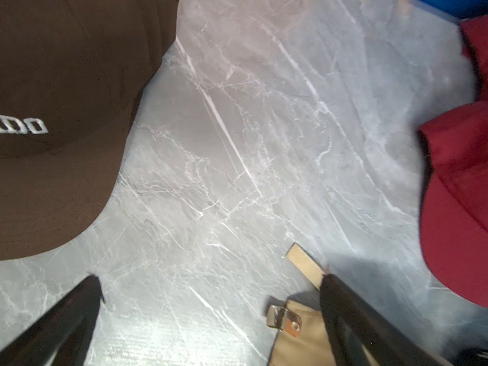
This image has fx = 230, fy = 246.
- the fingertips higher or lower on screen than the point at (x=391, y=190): lower
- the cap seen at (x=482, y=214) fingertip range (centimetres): 35.5
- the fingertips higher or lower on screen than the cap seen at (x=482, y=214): lower
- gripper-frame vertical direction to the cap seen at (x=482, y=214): down
